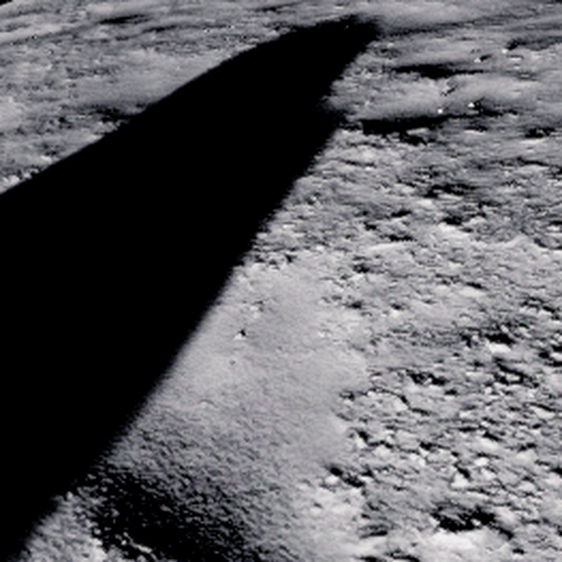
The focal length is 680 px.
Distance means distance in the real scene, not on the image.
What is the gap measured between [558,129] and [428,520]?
111 inches

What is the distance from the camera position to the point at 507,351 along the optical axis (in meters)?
2.56

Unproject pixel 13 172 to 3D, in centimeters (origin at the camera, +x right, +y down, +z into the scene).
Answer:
(-192, -76, 502)

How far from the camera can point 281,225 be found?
363cm

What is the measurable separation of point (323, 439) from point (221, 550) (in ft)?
1.75

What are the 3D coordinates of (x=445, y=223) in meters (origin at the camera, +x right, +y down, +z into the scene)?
(0.81, -0.27, 3.37)

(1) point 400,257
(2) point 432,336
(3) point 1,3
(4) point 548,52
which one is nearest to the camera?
(2) point 432,336

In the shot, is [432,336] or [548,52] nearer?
[432,336]

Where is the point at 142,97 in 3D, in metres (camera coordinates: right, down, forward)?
(-1.18, -1.53, 5.98)

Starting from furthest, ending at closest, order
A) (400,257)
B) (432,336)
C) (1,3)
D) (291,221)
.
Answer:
1. (1,3)
2. (291,221)
3. (400,257)
4. (432,336)

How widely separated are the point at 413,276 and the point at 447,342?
18.6 inches

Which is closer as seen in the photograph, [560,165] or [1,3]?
[560,165]

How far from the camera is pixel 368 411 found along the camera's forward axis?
8.01 ft

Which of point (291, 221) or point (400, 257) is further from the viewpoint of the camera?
point (291, 221)

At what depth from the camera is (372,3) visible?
288 inches

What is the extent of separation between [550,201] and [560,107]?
120 cm

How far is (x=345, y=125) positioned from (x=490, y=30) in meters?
2.05

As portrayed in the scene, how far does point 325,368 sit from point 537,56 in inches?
141

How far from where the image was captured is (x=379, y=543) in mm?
1993

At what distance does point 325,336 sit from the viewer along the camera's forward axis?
9.27ft

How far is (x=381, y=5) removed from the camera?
283 inches

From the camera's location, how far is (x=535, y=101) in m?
4.44

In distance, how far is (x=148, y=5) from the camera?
9.53m
